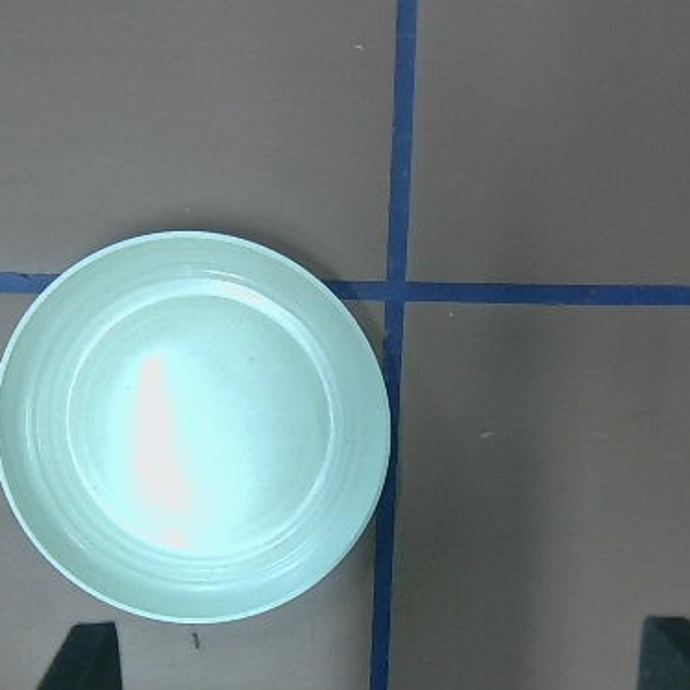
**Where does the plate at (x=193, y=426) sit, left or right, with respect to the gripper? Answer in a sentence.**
To center on the plate, the arm must translate left.

